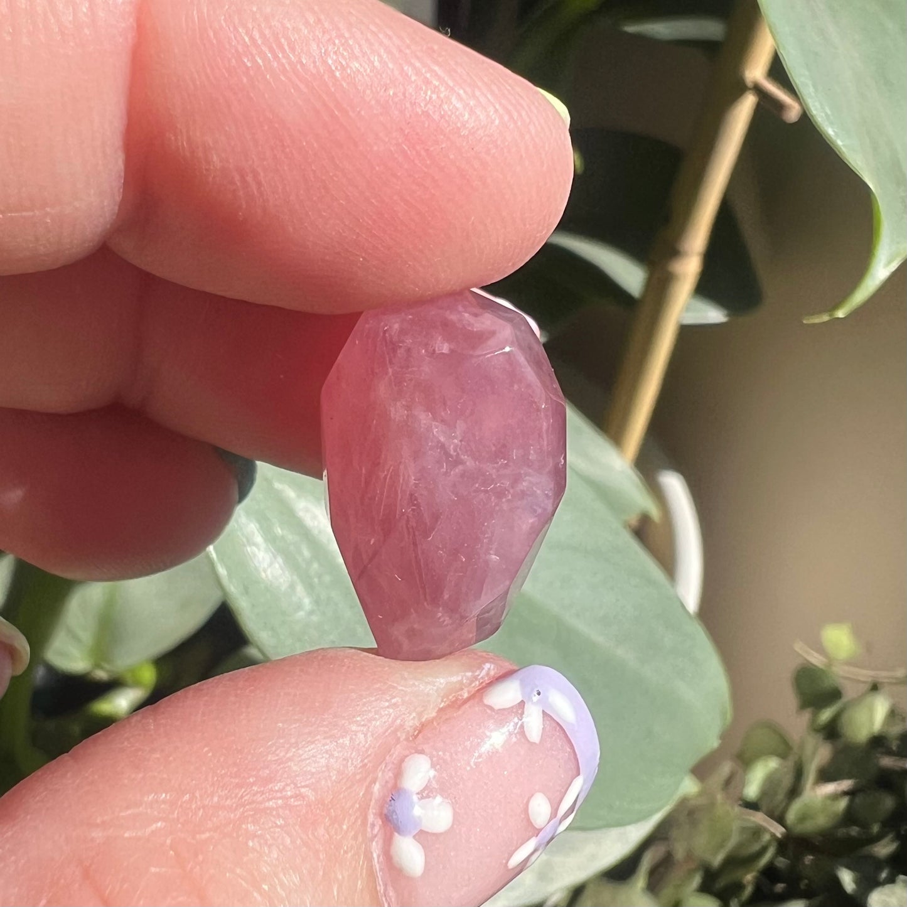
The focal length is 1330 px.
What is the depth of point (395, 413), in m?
0.089
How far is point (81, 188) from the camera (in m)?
0.086
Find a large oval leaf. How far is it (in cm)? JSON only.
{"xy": [544, 624], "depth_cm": 12.6}
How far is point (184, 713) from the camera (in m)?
0.088
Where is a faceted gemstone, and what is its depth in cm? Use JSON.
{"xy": [440, 468], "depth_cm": 8.8}
